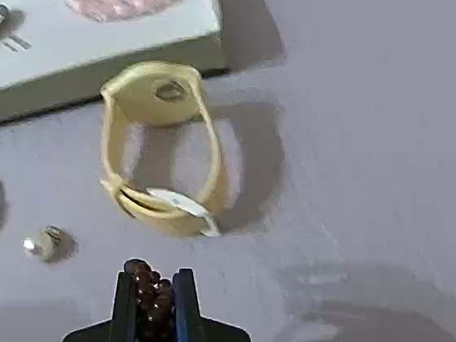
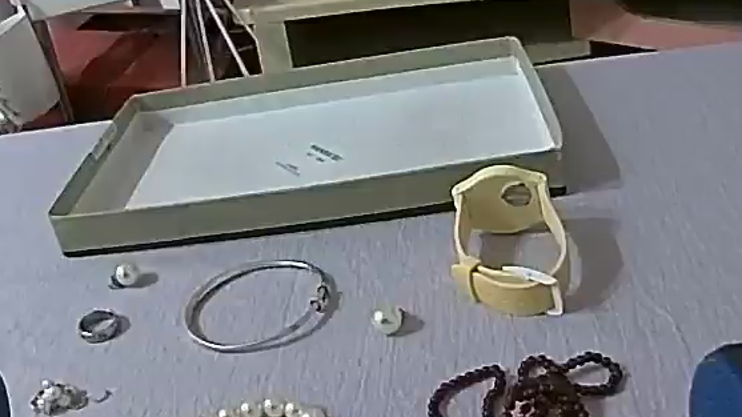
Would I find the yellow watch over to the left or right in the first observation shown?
left
